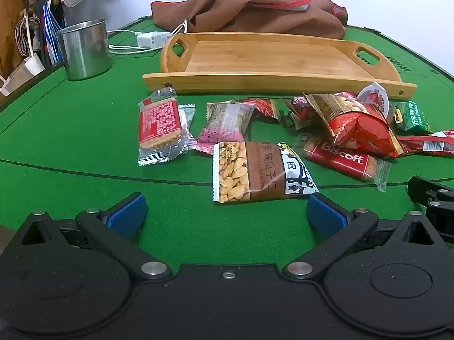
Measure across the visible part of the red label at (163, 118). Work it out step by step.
Actual span ≈ 3.6 cm
Edge pixels: (139, 126), (179, 114)
Span in the image = sqrt((179 - 139)^2 + (126 - 114)^2) = 42 px
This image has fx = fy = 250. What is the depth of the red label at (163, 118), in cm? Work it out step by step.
Depth = focal length * actual span / span in the image = 250 * 3.6 / 42 = 21.4 cm
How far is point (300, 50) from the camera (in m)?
0.44
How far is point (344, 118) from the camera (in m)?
0.18
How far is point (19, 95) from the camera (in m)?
0.32
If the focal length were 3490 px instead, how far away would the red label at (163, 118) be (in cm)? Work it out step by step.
Depth = focal length * actual span / span in the image = 3490 * 3.6 / 42 = 299.1 cm
